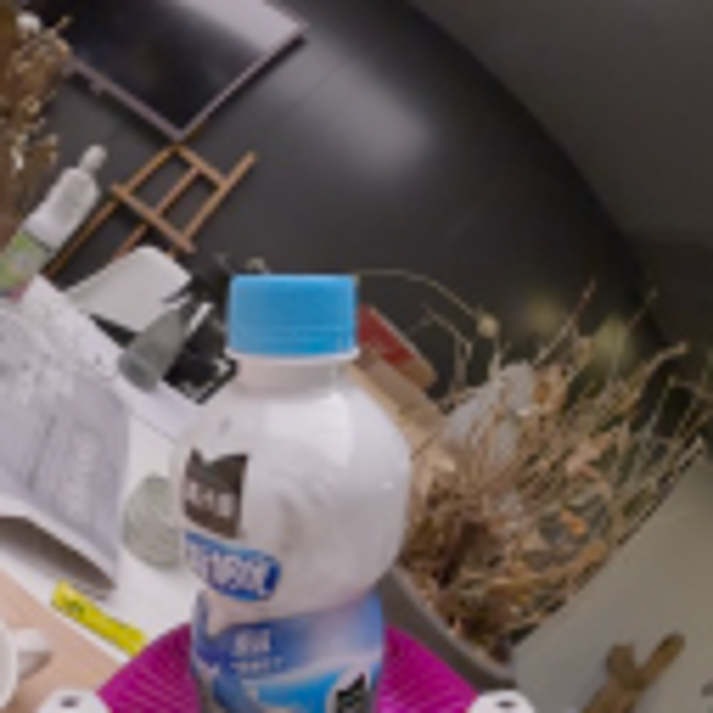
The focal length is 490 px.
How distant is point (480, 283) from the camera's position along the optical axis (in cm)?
254.9

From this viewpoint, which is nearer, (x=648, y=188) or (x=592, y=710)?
(x=648, y=188)

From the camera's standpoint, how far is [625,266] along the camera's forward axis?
2.72 meters

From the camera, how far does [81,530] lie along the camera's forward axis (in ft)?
1.14

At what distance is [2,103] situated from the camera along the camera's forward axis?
47.2 centimetres

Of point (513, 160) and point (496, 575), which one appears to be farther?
point (513, 160)

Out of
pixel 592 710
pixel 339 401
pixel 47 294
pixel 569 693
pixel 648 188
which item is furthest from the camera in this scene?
pixel 569 693

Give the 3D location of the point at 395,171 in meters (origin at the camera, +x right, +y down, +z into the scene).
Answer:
(0.216, -0.941, 2.354)

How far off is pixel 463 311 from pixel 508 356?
37.3cm

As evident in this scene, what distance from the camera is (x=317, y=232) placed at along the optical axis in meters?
2.33

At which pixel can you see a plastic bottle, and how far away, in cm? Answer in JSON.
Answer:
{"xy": [294, 541], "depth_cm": 8.5}

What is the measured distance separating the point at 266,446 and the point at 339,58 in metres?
2.62

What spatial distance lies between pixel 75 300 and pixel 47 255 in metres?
1.07

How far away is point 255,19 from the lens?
198.9cm

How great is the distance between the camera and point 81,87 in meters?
1.95

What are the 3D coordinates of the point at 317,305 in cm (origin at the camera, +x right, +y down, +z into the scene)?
(-0.7, -1.0, 9.3)

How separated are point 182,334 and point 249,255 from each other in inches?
62.35

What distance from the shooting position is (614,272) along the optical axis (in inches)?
106.76
